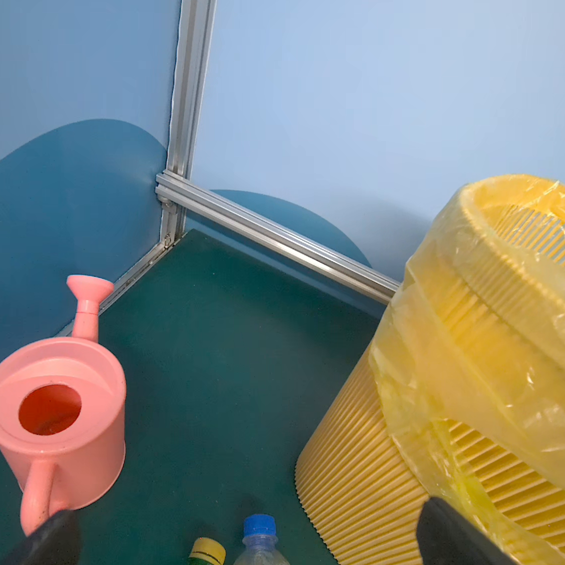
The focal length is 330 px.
> Taking x to grow rightward, would the offset dx = x_centre - x_object for the pink watering can near x=61, y=407 be negative or positive?
positive
> In photo terms, if a rope tied to the pink watering can near x=61, y=407 is pulled rightwards, does the pink watering can near x=61, y=407 move toward the centre or away from the centre?
toward the centre
